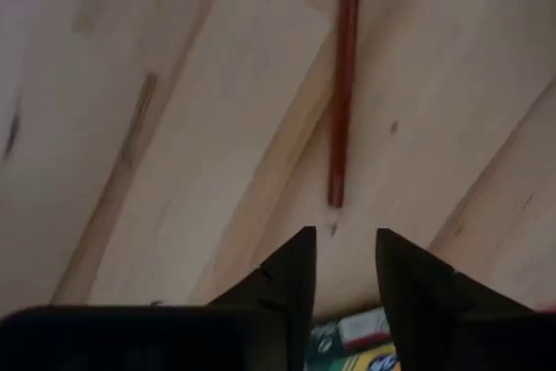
### Robot, how far forward along the gripper's pointing direction is the brown pencil located at (341, 103) from your fingertips? Reply in plain English.
Close to 46 mm.

### camera image wise should i go up or down to be aiming at the brown pencil located at (341, 103)
Reply in plain English.
Should be up.

